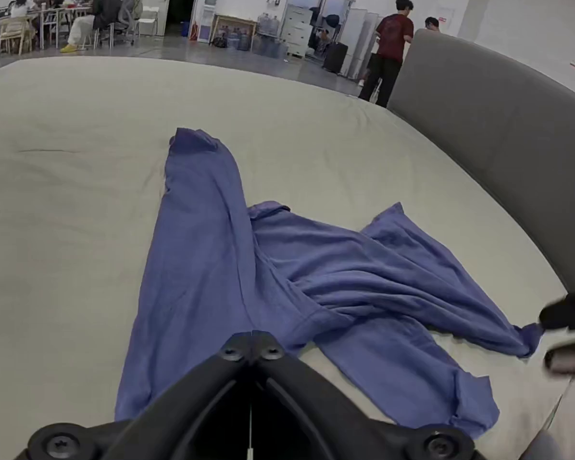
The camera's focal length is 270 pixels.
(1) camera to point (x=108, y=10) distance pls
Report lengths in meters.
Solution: 2.604 meters.
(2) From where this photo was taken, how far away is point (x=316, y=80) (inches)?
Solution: 177.6 inches.
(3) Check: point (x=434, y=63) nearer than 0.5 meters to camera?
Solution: No.
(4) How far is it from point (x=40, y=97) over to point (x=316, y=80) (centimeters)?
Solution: 484.1 centimeters.
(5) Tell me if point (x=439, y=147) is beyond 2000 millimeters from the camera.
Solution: No.
